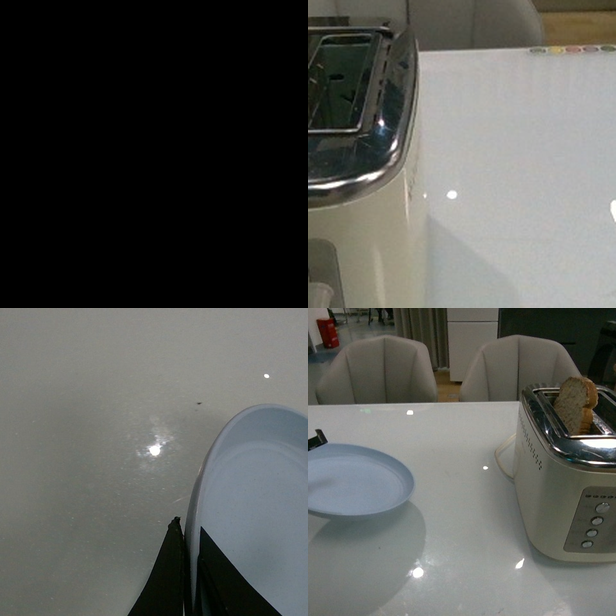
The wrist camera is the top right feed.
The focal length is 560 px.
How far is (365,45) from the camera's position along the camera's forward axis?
0.415 metres

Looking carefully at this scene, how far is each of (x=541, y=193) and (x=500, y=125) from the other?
0.470ft

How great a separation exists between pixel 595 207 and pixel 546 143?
12.2cm

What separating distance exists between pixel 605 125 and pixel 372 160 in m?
0.476

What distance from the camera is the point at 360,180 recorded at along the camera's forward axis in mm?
254

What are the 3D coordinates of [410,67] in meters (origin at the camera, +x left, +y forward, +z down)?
(0.034, 0.363, -0.057)

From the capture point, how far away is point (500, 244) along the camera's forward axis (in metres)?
0.501

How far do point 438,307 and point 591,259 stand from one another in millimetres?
140

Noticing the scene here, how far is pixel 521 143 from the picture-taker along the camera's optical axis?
64.5cm

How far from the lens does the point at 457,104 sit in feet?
2.387

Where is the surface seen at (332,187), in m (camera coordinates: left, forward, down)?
(0.058, 0.247, 0.015)

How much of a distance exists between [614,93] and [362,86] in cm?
50.3

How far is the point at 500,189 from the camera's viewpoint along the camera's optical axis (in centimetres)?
57.0

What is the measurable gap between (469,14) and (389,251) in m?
0.808

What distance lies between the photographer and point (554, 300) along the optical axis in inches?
17.61

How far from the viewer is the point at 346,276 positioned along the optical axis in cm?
26.8

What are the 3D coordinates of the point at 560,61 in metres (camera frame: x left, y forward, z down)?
(-0.148, 0.847, -0.141)

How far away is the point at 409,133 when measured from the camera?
0.298m
